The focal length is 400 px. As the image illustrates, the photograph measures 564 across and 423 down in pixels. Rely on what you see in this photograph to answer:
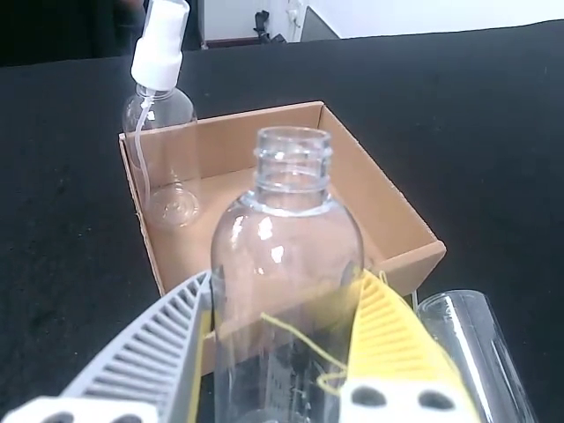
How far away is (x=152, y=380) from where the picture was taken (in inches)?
3.30

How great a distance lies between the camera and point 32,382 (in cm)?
21.1

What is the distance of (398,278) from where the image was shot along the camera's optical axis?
0.218 meters

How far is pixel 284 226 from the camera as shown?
0.103 m

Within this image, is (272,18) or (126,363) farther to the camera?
(272,18)

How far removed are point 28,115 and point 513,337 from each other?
41.3 cm

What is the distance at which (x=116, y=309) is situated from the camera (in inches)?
9.56

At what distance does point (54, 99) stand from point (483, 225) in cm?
38.8

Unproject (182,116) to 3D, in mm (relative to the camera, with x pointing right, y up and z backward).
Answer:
(-48, 48, -216)

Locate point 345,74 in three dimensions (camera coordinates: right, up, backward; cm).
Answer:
(8.4, 14.9, -45.5)

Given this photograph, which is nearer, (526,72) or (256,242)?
(256,242)

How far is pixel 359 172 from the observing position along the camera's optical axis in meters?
0.288

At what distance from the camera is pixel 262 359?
109 millimetres

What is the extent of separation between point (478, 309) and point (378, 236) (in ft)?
0.267

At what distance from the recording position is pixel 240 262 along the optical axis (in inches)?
4.19

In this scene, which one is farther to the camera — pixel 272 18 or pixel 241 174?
pixel 272 18

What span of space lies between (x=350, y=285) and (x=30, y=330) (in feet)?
0.673

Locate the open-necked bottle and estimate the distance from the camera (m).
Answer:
(286, 212), 0.103 m
